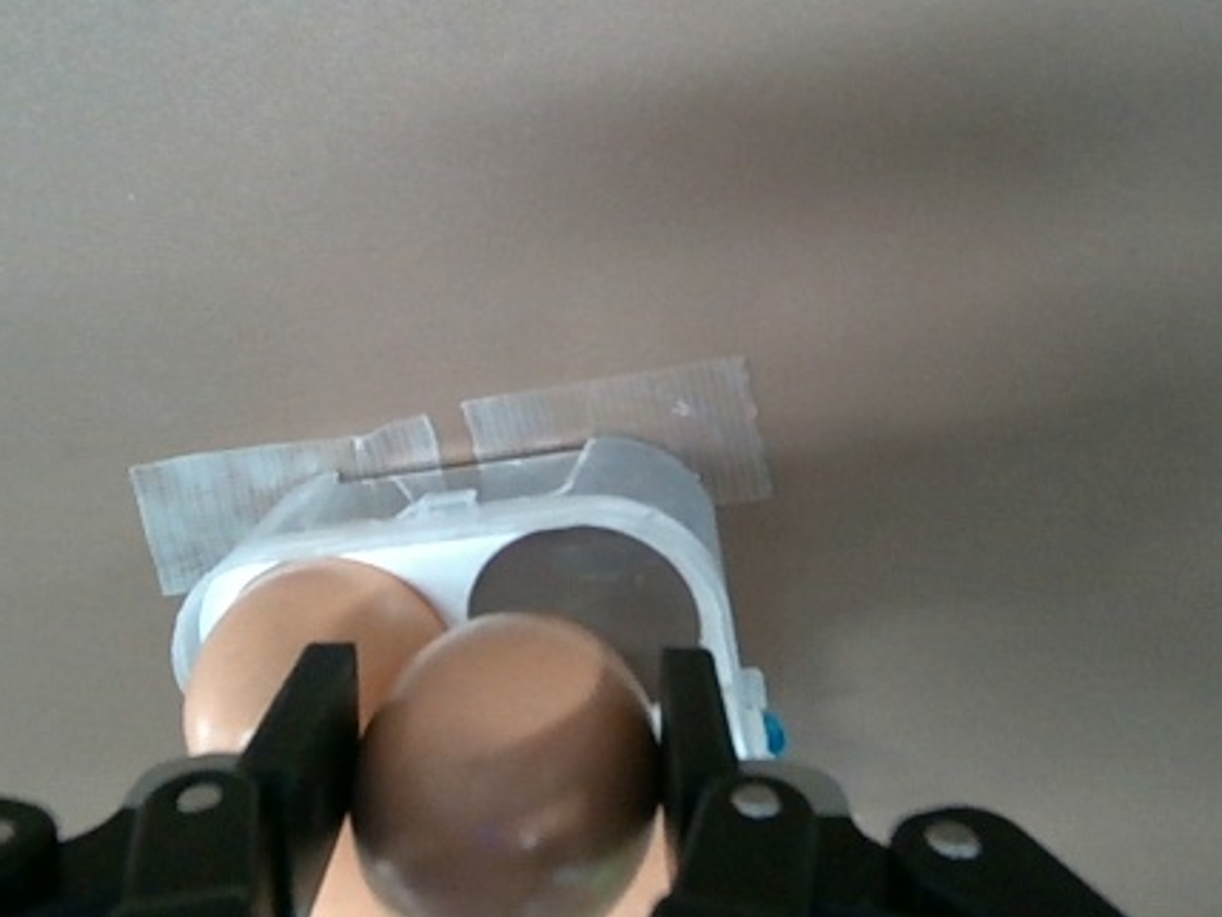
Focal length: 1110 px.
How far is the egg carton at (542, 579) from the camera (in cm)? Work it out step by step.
Actual span ~ 8.9 cm
Opposite edges: (243, 542), (726, 603)
Span in the image = sqrt((726 - 243)**2 + (603 - 542)**2) = 487 px
Distance from the camera = focal length * actual span / span in the image = 1110 * 8.9 / 487 = 20.3 cm
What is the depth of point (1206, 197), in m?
0.195
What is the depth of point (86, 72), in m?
0.205
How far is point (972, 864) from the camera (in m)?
0.103
